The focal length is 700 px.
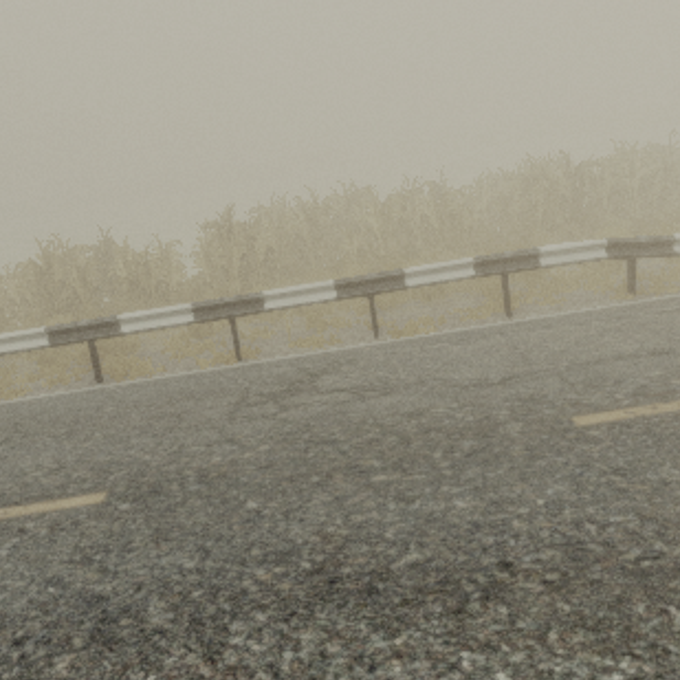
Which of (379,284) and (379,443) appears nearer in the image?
(379,443)

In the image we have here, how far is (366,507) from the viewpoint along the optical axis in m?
5.45

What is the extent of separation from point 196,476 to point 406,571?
2.36 m

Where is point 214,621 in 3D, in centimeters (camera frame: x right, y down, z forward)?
(-77, 167, 449)

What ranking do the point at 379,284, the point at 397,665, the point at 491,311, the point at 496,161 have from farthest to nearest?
the point at 496,161 → the point at 491,311 → the point at 379,284 → the point at 397,665

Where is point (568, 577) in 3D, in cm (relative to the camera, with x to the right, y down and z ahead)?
(135, 138, 442)

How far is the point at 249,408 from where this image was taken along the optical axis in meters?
7.79

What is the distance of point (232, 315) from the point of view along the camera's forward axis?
987 centimetres

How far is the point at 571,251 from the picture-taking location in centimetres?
1009

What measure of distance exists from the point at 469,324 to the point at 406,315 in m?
1.36

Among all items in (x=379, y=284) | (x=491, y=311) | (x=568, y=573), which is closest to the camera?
(x=568, y=573)

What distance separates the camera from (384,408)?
7204mm

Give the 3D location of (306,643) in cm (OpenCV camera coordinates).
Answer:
(-19, 168, 422)

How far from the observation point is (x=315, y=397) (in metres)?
7.82

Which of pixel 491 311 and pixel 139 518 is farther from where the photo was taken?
pixel 491 311

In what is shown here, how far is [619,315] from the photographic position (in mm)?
9182

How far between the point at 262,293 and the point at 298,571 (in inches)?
217

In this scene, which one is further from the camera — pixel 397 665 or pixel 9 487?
pixel 9 487

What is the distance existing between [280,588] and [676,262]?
361 inches

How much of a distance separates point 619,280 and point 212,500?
329 inches

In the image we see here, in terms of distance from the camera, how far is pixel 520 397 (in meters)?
6.96

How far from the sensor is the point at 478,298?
1186cm
